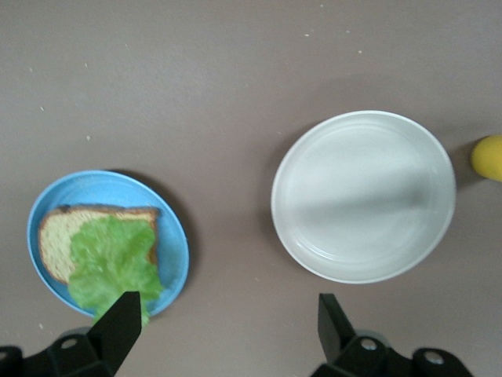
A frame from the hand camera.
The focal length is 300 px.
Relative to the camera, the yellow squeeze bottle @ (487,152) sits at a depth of 31 cm.
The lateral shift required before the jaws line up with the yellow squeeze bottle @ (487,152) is 25 cm to the right.
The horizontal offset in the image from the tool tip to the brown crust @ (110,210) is 16 cm to the left.
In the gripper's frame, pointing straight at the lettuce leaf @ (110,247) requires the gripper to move down.
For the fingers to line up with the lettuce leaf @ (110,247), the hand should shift 15 cm to the left.
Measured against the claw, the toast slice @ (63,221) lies left.
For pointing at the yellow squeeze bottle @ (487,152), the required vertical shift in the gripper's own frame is up.
